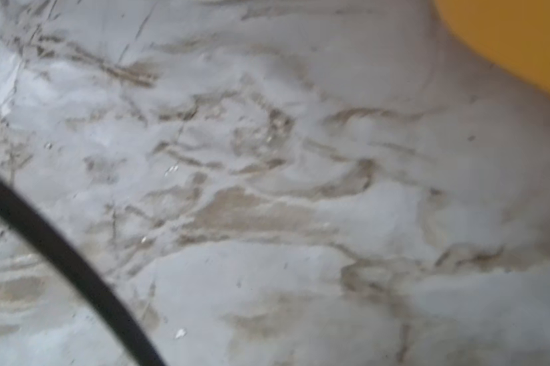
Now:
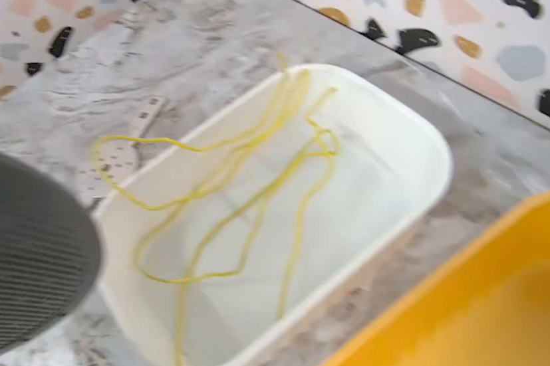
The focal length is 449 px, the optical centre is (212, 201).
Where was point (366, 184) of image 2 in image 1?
out of view
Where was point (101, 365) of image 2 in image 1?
[59, 49]
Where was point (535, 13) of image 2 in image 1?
out of view
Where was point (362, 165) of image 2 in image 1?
out of view
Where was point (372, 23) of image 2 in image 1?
out of view
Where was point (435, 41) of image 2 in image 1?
out of view
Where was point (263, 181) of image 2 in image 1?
out of view
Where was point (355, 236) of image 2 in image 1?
out of view
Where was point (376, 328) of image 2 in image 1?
out of view
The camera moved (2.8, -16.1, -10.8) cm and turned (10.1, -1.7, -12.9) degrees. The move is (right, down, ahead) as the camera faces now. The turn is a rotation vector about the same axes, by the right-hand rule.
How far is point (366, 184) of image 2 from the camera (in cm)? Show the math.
Same point in image 1: out of view, so can't triangulate
Estimated depth ≈ 36.6 cm
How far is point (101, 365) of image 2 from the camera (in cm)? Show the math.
Same point in image 1: (59, 49)
Lens distortion: small, but non-square pixels can throw off triangulation
Estimated depth ≈ 34.1 cm
